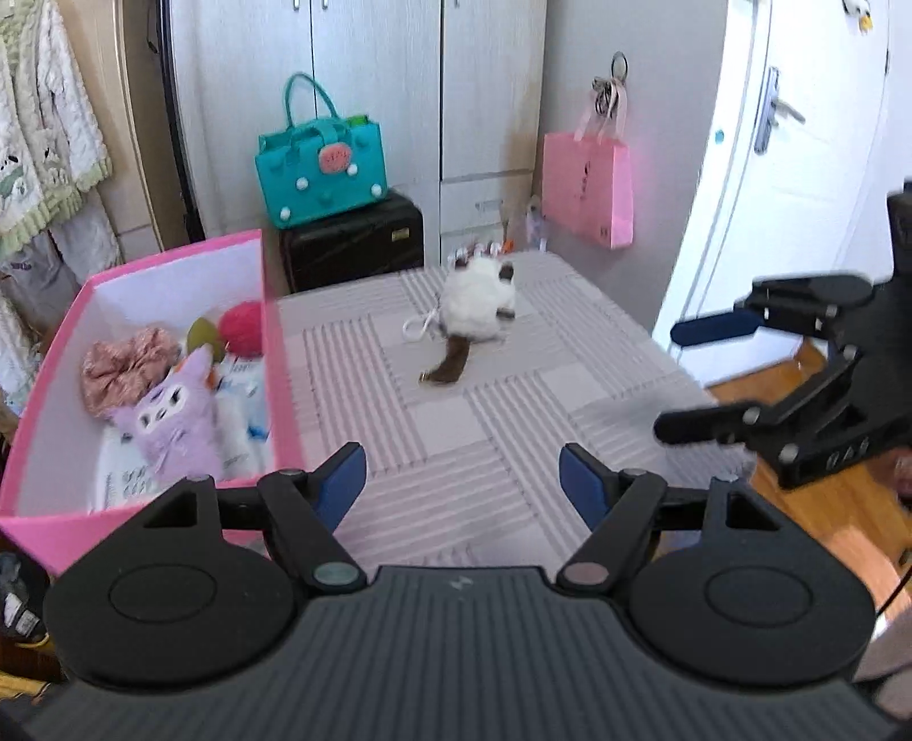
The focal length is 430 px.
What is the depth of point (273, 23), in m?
0.72
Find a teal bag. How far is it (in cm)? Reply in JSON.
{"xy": [318, 168], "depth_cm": 85.8}
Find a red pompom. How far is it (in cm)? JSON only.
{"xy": [242, 322], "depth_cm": 37.6}
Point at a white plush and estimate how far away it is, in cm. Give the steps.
Location: (473, 294)
Edge pixels: (469, 338), (487, 257)
Size in the image = √((487 − 469)² + (338 − 257)²) = 83 px
True size ≈ 8.0 cm
Depth = focal length × true size / size in the image = 430 × 8.0 / 83 = 41.4 cm
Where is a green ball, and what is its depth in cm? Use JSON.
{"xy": [204, 333], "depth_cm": 35.6}
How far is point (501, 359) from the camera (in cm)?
40.6
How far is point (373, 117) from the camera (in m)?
1.00
